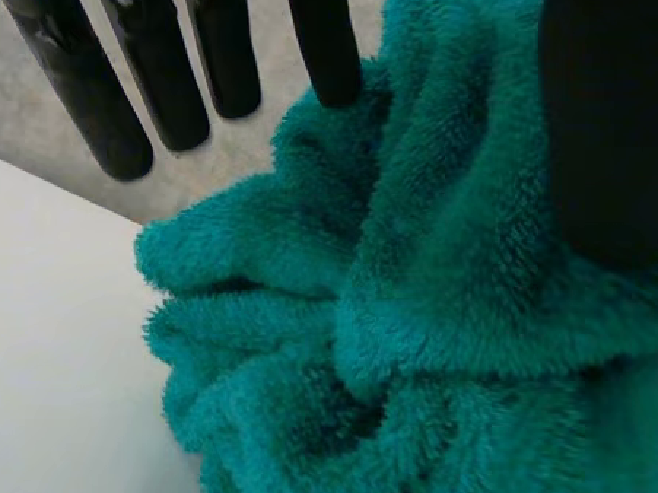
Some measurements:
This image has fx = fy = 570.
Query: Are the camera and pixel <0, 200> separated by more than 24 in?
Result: No.
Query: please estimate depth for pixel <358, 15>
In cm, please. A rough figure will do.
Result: Roughly 44 cm.
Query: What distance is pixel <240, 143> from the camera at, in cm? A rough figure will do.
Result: It's about 46 cm away.
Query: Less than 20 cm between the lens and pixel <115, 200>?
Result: No.
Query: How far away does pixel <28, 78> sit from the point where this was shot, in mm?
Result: Depth: 433 mm.
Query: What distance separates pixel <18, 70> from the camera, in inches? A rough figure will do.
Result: Roughly 17 in from the viewpoint.
